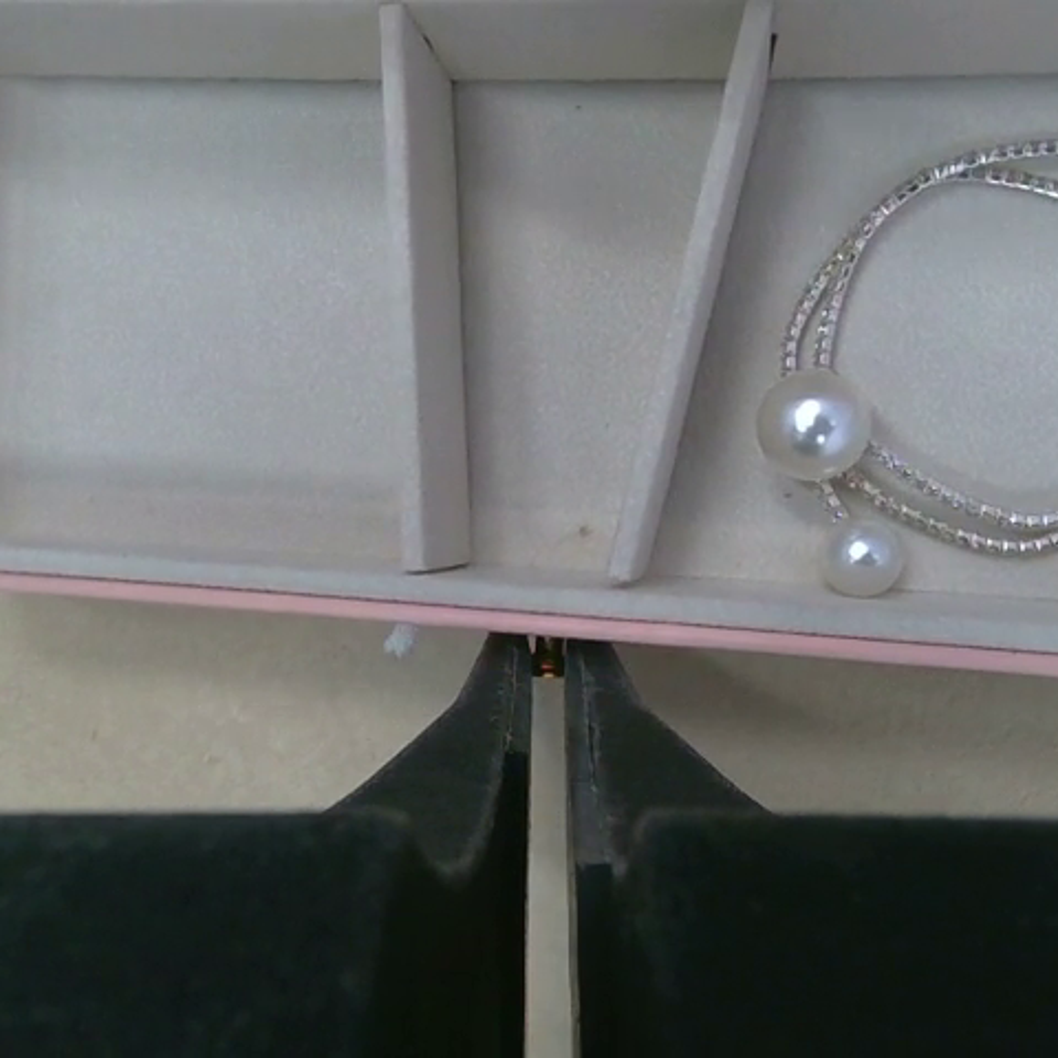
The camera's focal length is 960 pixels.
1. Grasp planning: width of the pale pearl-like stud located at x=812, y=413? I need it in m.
0.016
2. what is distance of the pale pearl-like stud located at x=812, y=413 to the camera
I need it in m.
0.135
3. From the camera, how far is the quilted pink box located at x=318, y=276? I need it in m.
0.163
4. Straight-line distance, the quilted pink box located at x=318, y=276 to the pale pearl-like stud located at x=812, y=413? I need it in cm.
8.6
